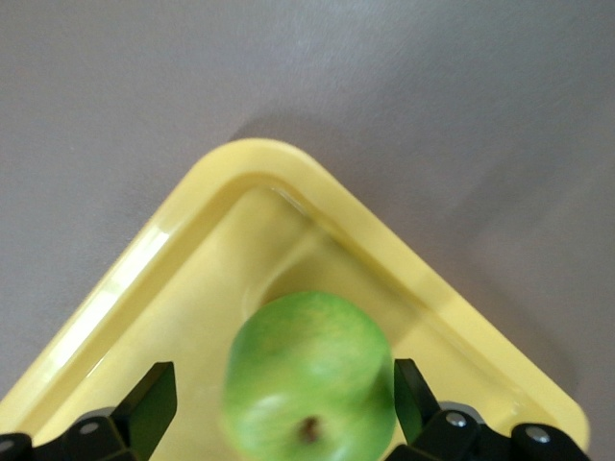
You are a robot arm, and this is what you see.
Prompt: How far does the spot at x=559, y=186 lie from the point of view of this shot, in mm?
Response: 195

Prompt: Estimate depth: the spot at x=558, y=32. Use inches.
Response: 6.8

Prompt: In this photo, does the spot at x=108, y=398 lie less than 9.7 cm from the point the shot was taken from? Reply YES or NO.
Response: NO.

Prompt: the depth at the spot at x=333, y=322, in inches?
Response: 6.0

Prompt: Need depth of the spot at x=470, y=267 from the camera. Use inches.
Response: 8.1

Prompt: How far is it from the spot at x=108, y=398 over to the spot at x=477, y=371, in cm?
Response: 21.6

